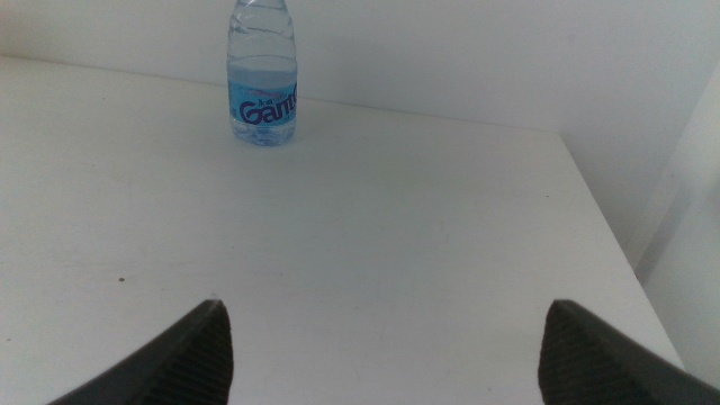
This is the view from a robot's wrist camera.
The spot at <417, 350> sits 32 cm from the camera.
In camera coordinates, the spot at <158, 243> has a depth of 37 cm.
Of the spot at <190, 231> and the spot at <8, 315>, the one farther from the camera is the spot at <190, 231>.
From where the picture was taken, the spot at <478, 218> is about 45 cm away.
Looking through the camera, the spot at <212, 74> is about 64 cm away.
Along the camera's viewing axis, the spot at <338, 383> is 29 cm out.
